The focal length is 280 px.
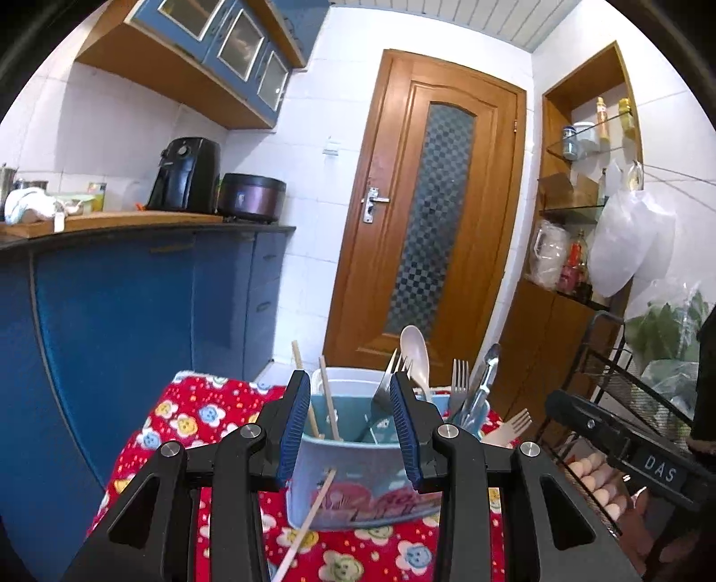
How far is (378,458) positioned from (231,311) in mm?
905

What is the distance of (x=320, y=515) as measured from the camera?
197mm

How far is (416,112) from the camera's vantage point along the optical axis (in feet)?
3.750

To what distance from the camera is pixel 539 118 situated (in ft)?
3.328

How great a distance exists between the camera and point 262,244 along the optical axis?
3.573 ft

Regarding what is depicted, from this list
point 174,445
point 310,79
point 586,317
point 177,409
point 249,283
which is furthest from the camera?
point 310,79

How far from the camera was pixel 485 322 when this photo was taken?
1.399m

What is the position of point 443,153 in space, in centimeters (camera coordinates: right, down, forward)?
(46.2, -78.0, 120.1)

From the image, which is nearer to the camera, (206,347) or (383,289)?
(206,347)

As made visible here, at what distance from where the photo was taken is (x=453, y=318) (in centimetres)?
141.4

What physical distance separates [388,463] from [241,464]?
154mm

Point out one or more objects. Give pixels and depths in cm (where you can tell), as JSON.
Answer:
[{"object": "red flowered cloth", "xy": [187, 421], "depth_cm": 30.4}, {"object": "loose chopstick", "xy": [306, 523]}, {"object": "teal utensil caddy", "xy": [358, 492], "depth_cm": 18.9}, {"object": "wooden fork", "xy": [512, 427], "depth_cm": 22.4}, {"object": "white spoon", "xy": [414, 353], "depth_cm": 25.8}]

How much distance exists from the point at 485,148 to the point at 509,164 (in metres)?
0.156

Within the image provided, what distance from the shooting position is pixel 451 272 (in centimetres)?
135.6

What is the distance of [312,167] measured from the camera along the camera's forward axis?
1291 millimetres

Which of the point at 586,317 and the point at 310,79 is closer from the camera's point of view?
the point at 586,317

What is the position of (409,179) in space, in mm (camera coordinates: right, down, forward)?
(283, -631, 1247)

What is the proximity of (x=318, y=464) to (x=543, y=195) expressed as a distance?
147.9 cm
